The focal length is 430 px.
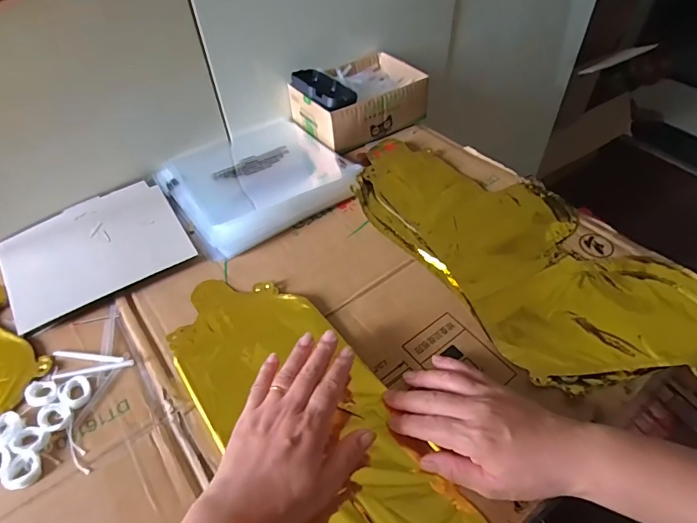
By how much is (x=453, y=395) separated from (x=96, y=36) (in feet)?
2.20

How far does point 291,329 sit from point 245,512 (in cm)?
18.7

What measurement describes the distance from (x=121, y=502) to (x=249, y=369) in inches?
5.59

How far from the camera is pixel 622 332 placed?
434 millimetres

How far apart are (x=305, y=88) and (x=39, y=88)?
1.189 ft

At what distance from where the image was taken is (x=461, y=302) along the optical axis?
1.509ft

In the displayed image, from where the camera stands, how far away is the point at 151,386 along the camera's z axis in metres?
0.42

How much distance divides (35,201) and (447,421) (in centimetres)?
65.1

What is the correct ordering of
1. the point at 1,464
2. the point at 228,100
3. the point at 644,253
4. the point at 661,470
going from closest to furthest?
the point at 661,470, the point at 1,464, the point at 644,253, the point at 228,100

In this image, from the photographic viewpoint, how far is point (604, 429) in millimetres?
321

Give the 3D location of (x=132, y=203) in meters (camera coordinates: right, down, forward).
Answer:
(-0.292, -0.078, 0.587)

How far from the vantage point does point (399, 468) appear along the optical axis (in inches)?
14.45

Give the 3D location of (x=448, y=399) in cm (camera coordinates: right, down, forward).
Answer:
(8.2, 11.2, 35.3)

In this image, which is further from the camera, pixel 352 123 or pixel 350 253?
pixel 352 123

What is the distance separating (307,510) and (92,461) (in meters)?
0.20

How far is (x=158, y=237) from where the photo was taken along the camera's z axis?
0.54 m

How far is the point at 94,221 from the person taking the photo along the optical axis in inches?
22.08

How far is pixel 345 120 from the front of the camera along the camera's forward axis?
628 mm

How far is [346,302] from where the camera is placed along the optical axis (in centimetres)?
47.3

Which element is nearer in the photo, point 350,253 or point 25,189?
point 350,253

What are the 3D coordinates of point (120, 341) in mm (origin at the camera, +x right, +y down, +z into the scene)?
(-238, 83, 452)

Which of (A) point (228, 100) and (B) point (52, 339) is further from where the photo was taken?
(A) point (228, 100)

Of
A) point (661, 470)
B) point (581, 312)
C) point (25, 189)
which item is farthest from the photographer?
point (25, 189)
